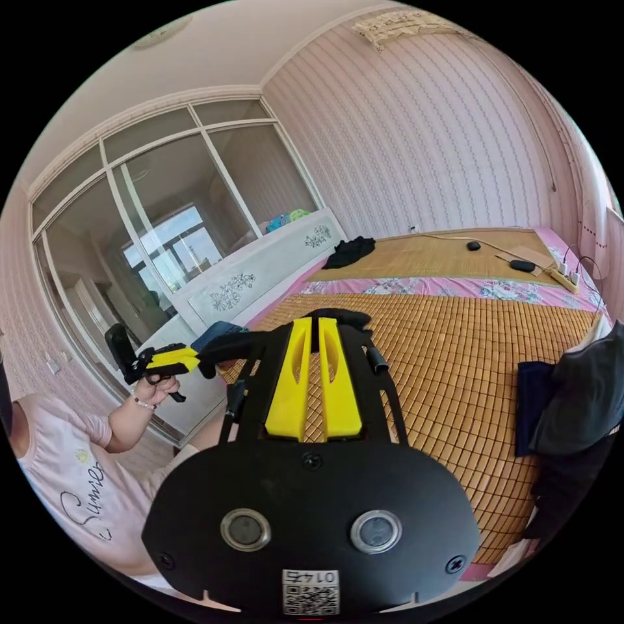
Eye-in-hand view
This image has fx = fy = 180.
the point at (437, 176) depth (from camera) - 3.3 feet.
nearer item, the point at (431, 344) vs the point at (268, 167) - The point at (431, 344).
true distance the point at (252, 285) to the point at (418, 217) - 5.3 feet.
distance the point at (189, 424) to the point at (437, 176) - 9.8 feet.
